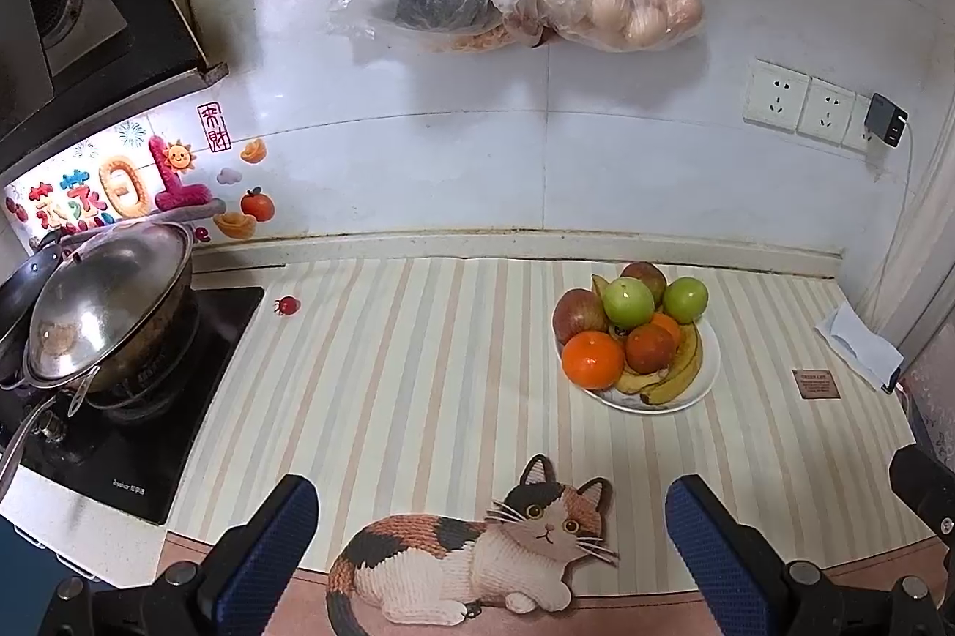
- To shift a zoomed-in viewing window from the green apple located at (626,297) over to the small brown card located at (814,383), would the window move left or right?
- right
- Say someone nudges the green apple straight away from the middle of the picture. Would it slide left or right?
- right
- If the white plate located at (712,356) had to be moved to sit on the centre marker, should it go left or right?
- left
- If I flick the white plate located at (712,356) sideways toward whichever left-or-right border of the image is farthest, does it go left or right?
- left
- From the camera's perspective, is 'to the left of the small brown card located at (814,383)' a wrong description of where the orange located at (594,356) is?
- no
